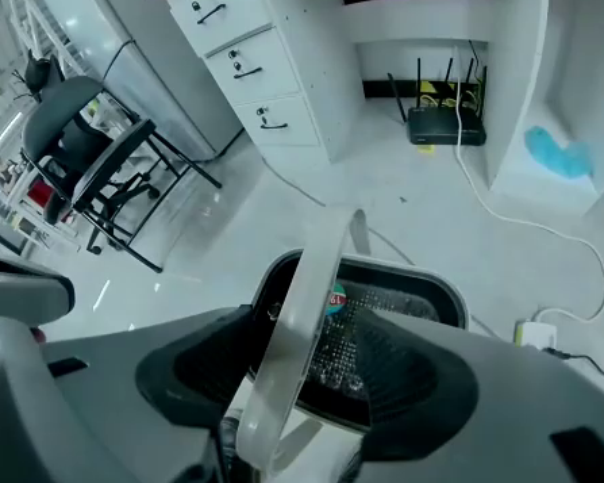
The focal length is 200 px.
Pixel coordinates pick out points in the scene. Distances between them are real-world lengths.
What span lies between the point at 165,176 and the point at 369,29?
4.509 feet

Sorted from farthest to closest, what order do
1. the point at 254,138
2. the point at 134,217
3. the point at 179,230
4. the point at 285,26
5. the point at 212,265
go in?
the point at 134,217, the point at 179,230, the point at 254,138, the point at 212,265, the point at 285,26

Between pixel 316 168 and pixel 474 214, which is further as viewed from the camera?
pixel 316 168

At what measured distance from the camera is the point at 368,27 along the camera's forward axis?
0.461 meters

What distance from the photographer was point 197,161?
39.44 inches

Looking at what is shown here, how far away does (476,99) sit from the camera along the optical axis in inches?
19.61

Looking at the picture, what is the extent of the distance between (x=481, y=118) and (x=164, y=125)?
1.362 m

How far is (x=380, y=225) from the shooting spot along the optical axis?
1.683ft

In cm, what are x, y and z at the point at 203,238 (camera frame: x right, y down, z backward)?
(-37.3, -0.3, -72.6)

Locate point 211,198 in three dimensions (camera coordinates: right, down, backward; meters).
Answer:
(-0.400, -0.182, -0.832)

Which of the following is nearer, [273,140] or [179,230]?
[273,140]

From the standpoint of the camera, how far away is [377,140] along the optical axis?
65.5cm

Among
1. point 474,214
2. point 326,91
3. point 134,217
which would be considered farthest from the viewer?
point 134,217

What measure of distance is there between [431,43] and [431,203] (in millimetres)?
635

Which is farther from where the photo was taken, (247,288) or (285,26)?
(247,288)

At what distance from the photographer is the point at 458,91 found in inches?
19.43

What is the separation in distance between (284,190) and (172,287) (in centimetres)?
54.3

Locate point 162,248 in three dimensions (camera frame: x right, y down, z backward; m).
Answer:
(-0.609, 0.046, -0.796)

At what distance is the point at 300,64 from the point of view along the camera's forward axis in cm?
38.9

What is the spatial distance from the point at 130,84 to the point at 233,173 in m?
0.650

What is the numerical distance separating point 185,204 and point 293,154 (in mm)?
583

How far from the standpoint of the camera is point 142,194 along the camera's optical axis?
1.156 meters

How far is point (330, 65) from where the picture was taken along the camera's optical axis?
1.600 ft
